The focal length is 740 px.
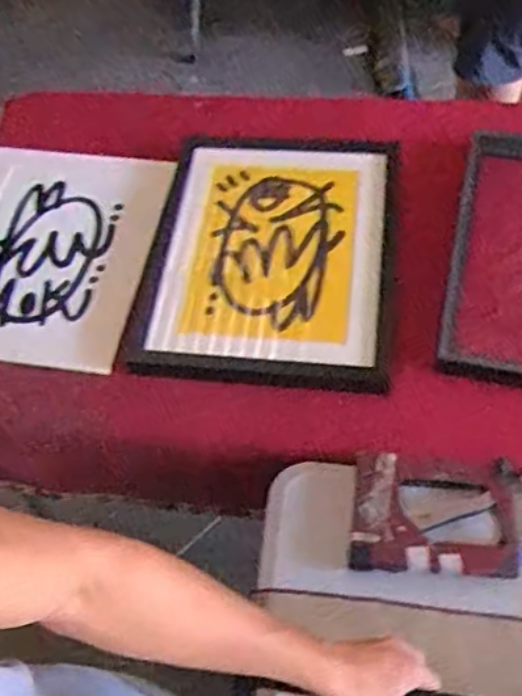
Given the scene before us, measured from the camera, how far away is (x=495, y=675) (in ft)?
2.28

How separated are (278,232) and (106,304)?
0.25 m

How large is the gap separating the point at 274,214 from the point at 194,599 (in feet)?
2.05

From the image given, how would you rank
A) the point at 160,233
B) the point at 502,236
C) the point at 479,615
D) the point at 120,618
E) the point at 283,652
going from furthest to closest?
the point at 502,236
the point at 160,233
the point at 479,615
the point at 283,652
the point at 120,618

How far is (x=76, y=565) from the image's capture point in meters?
0.42

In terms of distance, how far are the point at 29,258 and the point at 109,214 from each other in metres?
0.13

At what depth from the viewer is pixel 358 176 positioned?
3.387ft

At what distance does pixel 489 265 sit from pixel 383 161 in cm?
27.2

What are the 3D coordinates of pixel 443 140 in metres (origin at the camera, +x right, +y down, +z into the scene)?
(0.265, -0.301, 1.099)

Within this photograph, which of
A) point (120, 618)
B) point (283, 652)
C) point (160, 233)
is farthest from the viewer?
point (160, 233)

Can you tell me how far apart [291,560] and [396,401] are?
0.723ft

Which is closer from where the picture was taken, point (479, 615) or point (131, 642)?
point (131, 642)

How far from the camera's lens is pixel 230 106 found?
1187mm

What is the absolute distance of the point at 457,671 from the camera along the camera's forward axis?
0.70 m

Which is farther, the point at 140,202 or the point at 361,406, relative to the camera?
the point at 140,202

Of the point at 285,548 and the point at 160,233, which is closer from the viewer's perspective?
the point at 285,548

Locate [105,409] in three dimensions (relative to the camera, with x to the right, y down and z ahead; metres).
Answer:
(-0.192, 0.076, 0.901)

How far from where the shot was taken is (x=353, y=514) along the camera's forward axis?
0.77 m

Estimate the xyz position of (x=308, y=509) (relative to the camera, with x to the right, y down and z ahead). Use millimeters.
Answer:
(50, 171, 776)

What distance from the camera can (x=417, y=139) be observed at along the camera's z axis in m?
1.11

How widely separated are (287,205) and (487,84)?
1.774ft

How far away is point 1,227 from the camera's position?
1040 millimetres

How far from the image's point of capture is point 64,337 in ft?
3.06
